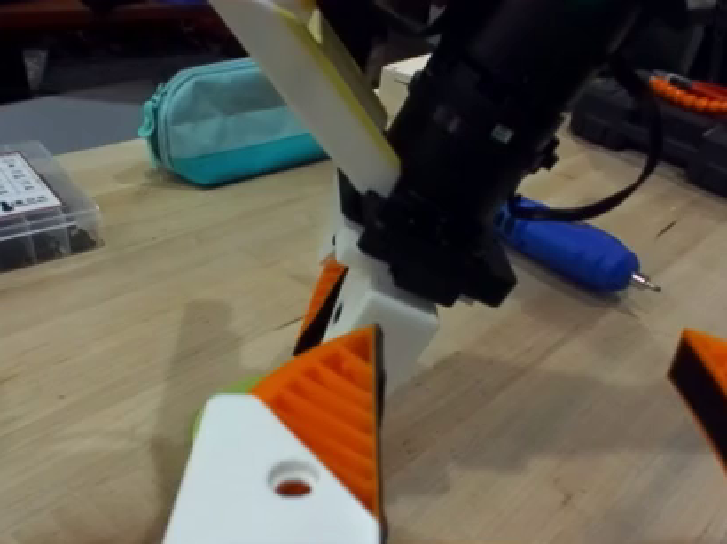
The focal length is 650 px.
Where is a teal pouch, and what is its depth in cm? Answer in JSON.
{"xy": [229, 119], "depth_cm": 57.3}
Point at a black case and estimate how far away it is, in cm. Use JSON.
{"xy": [699, 130], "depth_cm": 72.5}
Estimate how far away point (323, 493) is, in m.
0.107
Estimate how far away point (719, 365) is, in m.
0.149
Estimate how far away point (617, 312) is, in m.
0.509
